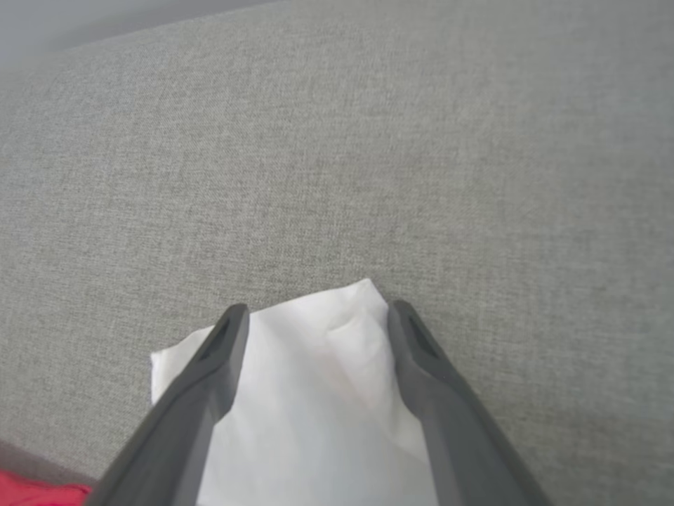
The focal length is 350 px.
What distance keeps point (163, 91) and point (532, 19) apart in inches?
6.53

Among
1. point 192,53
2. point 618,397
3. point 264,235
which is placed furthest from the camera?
point 192,53

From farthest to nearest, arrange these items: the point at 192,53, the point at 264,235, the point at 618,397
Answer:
the point at 192,53
the point at 264,235
the point at 618,397

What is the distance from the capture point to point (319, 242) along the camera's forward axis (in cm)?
12.9

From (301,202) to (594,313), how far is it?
102mm

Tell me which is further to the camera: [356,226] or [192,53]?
[192,53]

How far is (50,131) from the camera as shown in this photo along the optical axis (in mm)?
183

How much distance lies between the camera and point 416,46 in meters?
0.141

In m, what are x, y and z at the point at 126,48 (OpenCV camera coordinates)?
(-0.120, -0.117, 0.186)

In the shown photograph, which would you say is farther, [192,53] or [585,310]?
[192,53]

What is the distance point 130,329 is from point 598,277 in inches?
6.70

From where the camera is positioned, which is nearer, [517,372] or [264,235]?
[517,372]

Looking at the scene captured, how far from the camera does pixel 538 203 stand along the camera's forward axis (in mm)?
116

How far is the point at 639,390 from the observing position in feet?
0.330

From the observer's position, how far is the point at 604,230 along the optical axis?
111 mm

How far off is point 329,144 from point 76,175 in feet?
0.444

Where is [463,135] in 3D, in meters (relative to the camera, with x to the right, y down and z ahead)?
(0.045, -0.042, 0.127)

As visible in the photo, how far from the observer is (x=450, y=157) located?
12.6 cm

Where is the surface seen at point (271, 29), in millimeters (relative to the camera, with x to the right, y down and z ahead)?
(-31, -108, 163)

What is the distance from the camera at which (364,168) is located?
132mm

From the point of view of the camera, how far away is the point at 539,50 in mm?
129

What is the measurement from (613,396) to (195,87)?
200 millimetres

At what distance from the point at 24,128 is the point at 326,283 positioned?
21.5 centimetres
